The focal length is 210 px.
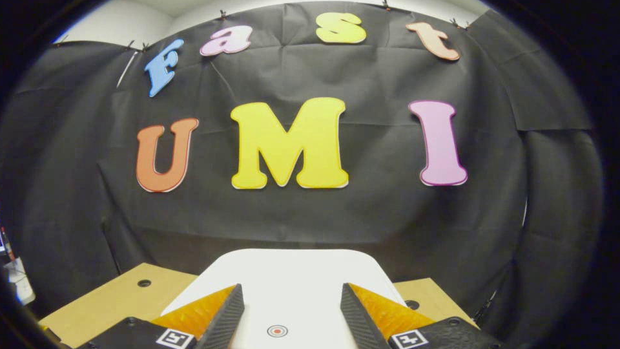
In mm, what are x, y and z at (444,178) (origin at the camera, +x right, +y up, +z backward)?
(404, 2, -522)

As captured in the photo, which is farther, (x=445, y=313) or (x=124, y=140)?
(x=124, y=140)

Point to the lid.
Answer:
(285, 284)

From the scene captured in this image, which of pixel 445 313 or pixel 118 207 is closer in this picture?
pixel 445 313

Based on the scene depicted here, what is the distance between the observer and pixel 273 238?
2.000 ft

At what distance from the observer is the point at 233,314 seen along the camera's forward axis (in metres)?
0.10

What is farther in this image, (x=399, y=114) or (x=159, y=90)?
(x=159, y=90)

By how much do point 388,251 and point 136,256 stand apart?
107.7 cm

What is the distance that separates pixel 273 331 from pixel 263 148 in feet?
1.86

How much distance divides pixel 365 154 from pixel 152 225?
852 mm

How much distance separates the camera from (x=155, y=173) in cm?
63.9

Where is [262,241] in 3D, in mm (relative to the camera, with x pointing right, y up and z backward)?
(-151, -239, -610)

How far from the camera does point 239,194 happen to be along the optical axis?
622 mm

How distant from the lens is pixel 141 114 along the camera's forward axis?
0.66 metres

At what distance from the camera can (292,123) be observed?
0.61m

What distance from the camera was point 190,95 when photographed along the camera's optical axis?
0.66 m

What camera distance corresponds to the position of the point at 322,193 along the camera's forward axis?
1.977 ft

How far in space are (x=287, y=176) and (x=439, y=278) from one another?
0.68 metres
